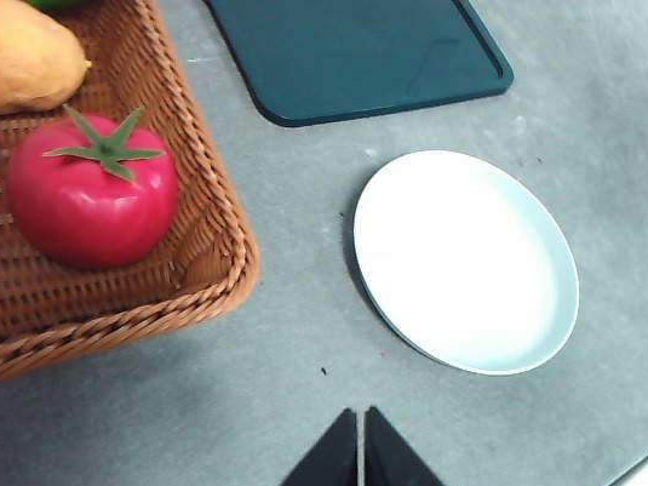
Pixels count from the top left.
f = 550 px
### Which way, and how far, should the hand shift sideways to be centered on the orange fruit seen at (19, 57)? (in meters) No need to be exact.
0.19 meters left.

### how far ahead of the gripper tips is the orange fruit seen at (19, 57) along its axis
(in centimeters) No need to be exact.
22 centimeters.

